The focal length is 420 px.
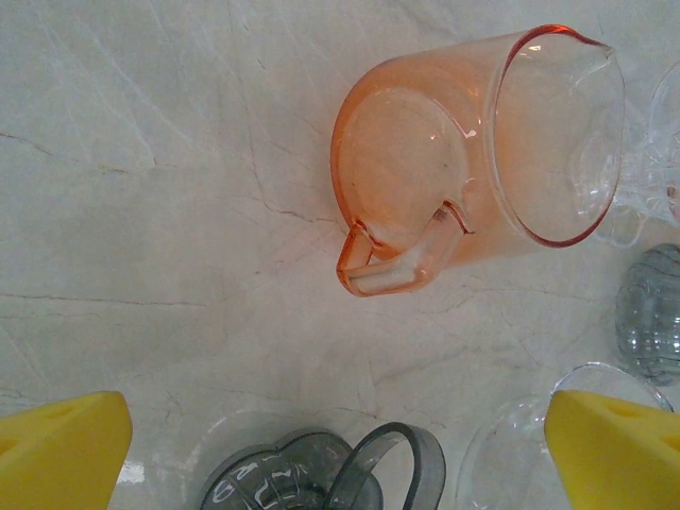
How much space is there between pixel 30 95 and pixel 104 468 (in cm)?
12.6

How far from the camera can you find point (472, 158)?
0.132 m

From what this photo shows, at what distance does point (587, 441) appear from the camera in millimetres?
79

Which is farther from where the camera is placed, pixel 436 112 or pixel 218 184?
pixel 218 184

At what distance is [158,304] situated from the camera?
0.535 feet

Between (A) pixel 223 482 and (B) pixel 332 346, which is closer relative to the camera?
(A) pixel 223 482

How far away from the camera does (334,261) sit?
200 mm

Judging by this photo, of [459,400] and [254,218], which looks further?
[459,400]

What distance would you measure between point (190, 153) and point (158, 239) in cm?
3.6

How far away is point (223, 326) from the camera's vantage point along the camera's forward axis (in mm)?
175

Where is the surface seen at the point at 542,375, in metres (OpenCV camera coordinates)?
(0.141, 0.080, 0.280)

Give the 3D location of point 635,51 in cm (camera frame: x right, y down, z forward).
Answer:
(23.2, -15.8, 31.7)

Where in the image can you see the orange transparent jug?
(425,170)

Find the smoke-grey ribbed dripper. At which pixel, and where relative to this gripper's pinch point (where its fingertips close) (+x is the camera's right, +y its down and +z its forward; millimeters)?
[298, 478], offset (-16, 62, 88)

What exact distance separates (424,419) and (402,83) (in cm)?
17.4

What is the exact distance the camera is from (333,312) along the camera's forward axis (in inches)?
7.89

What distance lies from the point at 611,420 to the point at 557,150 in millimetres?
141

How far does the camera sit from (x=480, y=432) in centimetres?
25.3

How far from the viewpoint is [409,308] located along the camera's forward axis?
222mm
